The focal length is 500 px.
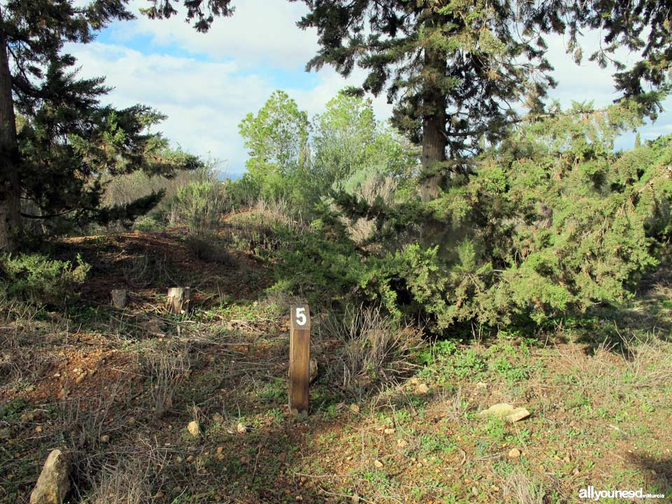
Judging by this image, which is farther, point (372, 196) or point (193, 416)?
point (372, 196)

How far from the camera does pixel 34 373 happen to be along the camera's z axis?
441 cm

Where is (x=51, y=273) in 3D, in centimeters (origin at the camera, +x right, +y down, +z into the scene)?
(-286, 21, 504)

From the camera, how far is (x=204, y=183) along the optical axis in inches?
391

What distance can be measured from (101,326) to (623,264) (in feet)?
16.6

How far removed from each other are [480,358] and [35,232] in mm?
5851

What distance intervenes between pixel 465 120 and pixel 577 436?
3792 millimetres

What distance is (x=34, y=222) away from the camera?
286 inches

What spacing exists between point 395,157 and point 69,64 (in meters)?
6.99

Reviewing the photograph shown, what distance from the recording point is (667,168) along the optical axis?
4406mm

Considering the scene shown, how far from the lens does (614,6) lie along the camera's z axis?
6.51 meters

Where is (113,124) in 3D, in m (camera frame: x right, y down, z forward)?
(-2.35, -1.34, 5.27)

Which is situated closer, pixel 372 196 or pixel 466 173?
pixel 466 173

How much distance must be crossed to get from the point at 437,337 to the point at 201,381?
2542 millimetres

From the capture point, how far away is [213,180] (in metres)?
10.6

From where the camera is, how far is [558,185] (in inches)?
189

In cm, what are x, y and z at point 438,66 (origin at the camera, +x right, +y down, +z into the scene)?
(115, -208, 560)

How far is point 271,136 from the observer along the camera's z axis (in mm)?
12273

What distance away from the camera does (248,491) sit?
10.7 ft

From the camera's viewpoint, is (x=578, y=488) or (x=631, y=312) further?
(x=631, y=312)

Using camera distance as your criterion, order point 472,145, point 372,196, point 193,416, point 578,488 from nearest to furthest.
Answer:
point 578,488 < point 193,416 < point 472,145 < point 372,196

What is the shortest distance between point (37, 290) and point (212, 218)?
3.89 m

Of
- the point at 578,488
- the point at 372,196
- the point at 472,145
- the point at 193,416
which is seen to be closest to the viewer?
the point at 578,488
